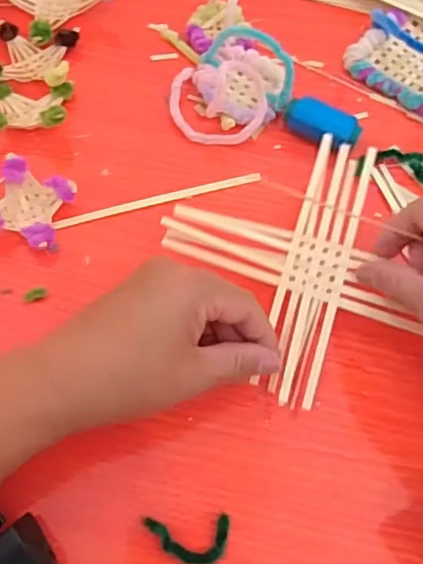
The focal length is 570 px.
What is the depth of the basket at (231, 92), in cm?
42.1
